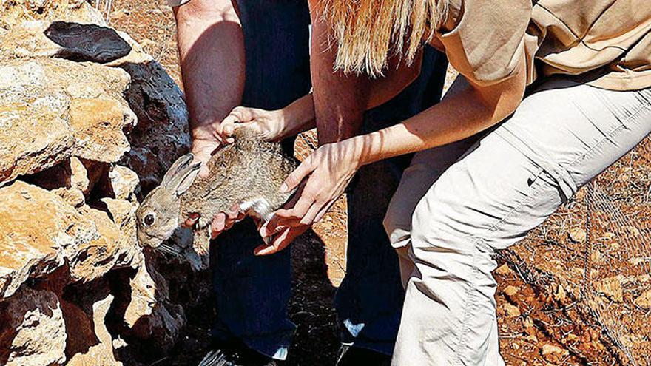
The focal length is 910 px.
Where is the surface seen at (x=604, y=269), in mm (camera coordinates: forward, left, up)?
(3516, -1075, -334)

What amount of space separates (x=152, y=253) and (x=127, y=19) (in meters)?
2.10

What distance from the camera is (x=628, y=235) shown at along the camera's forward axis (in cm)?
360

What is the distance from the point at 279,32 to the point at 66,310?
0.95m

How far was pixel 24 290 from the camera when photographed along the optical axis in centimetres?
214

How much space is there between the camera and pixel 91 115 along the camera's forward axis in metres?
2.34

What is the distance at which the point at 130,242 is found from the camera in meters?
2.48

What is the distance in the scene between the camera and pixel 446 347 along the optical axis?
2.03 m

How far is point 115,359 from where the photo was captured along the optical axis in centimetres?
267

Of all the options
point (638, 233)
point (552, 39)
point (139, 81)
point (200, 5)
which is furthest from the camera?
point (638, 233)

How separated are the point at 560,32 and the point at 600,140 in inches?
10.9

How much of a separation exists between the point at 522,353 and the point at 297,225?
4.07 ft

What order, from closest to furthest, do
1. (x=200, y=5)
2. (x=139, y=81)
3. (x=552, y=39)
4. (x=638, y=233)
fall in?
(x=552, y=39) → (x=200, y=5) → (x=139, y=81) → (x=638, y=233)

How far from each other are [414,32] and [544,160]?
1.48ft

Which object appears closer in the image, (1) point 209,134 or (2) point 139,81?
(1) point 209,134

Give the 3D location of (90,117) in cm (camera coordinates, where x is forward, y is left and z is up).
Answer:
(234, 60, 17)

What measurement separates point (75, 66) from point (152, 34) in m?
2.06

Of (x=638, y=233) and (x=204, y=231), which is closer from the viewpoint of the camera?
(x=204, y=231)

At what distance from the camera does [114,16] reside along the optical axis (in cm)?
460

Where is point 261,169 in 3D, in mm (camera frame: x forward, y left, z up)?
(2402, 169, 35)

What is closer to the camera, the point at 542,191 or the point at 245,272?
the point at 542,191

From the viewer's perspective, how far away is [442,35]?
179cm

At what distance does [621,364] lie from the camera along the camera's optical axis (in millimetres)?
3004
